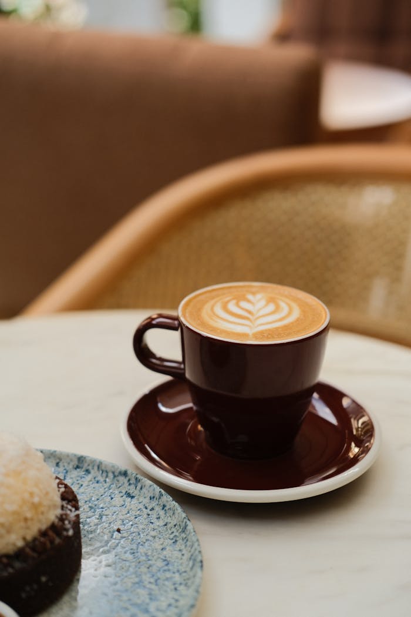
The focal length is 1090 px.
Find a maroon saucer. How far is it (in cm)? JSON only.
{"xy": [202, 465], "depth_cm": 60.6}
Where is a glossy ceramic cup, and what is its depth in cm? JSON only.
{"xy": [242, 384], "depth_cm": 59.8}
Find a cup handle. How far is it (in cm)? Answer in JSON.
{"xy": [150, 354], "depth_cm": 65.5}
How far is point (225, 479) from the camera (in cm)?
58.9
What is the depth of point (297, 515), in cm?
57.2
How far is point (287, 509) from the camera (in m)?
0.576
